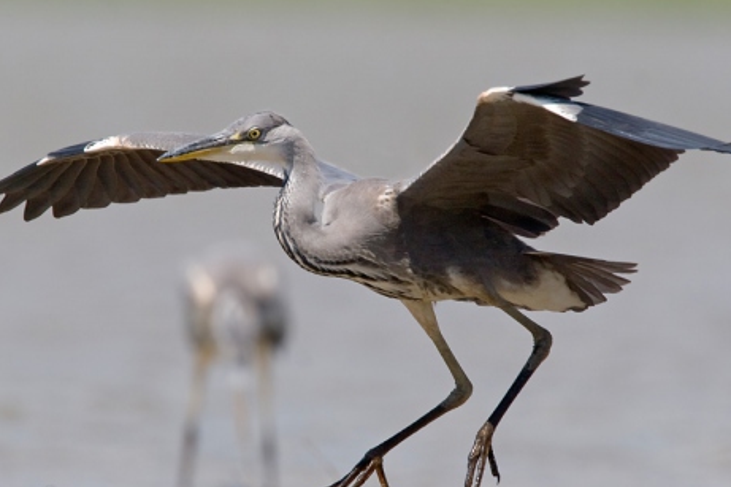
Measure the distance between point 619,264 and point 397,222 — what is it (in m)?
0.89

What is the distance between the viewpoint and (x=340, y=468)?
2060cm

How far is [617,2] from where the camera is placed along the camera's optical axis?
3143 inches

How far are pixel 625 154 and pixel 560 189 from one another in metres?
0.41

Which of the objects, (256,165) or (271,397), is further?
(271,397)

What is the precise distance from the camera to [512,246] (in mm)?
13176

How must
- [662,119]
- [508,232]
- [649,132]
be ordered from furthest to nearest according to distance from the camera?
1. [662,119]
2. [508,232]
3. [649,132]

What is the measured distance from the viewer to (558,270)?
43.3 ft

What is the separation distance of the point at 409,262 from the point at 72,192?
2.51 meters

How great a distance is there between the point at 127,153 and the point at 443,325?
13154mm

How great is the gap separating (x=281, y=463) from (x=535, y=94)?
38.8 feet

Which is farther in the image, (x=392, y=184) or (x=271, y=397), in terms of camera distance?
(x=271, y=397)

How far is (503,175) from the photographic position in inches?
494

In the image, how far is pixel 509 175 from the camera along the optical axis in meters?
12.6

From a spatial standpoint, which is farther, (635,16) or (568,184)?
(635,16)

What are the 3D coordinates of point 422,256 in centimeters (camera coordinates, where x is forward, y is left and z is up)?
(1299, -23, -5)

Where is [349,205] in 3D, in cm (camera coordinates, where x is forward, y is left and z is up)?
(1302, 6, 15)

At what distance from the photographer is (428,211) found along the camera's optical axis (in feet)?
42.9

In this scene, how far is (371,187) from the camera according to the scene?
43.0ft

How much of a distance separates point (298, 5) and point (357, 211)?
219ft

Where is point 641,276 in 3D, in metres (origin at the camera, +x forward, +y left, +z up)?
(31.14, -2.64, -0.32)

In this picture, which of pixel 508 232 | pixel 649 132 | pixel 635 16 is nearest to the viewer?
pixel 649 132

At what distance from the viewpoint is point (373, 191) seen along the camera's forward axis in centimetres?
1306
